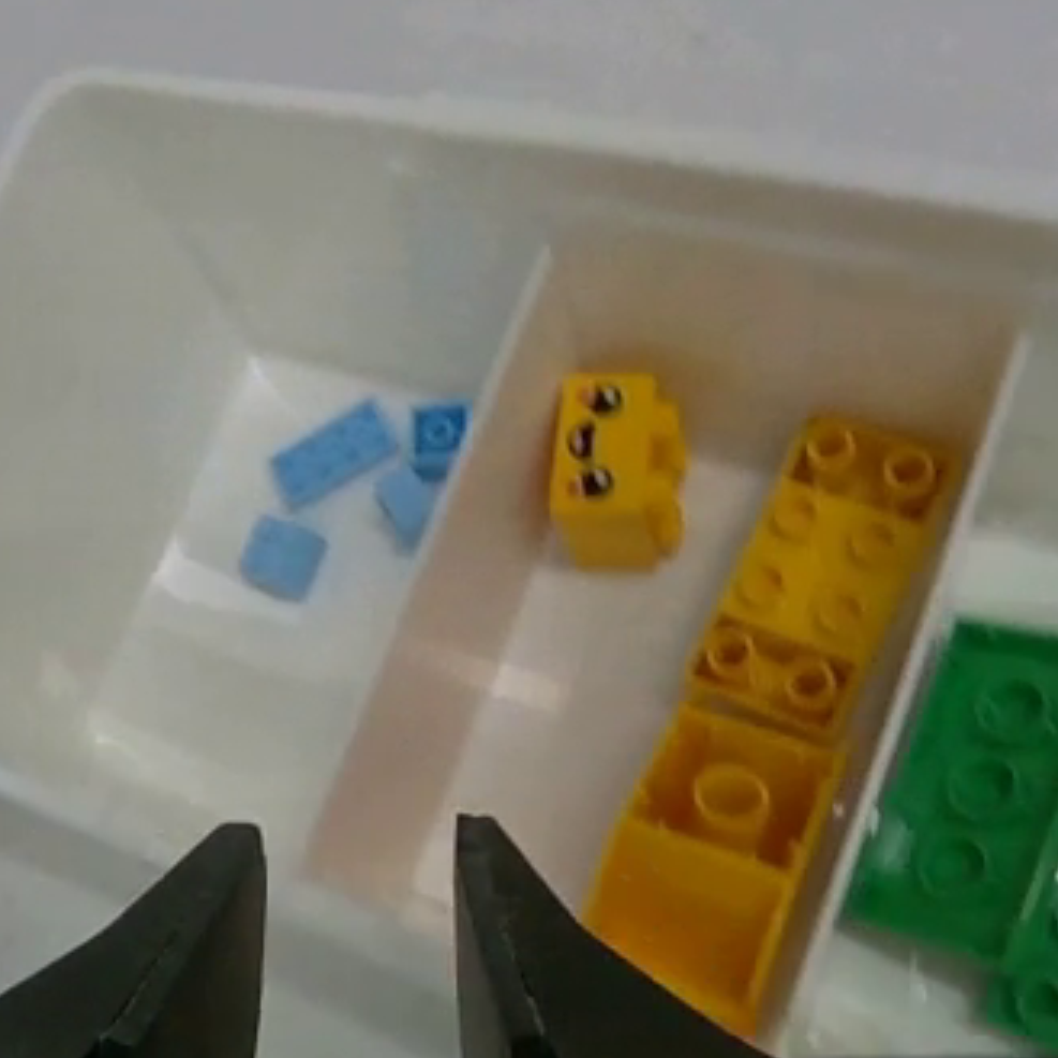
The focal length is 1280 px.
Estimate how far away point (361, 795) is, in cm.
23.6
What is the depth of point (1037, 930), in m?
0.227
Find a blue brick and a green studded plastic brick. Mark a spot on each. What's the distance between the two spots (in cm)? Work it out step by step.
Blue brick: at (355, 442), depth ≈ 31.4 cm
Green studded plastic brick: at (998, 763), depth ≈ 23.6 cm
Gap across the image ≈ 14.4 cm
Depth gap = 31.4 - 23.6 = 7.8 cm
Straight-line distance = √(gap across the image² + depth gap²) = √(14.4² + 7.8²) = 16.4 cm
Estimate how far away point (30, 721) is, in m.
0.304
